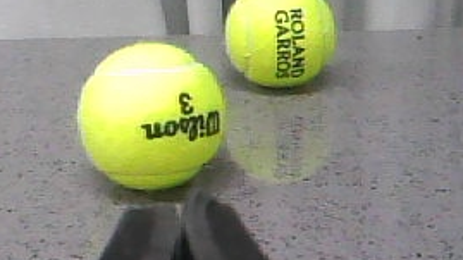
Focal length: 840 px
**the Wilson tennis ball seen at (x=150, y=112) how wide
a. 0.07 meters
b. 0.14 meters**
a

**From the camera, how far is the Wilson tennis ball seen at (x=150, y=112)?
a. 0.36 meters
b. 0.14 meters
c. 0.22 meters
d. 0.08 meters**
a

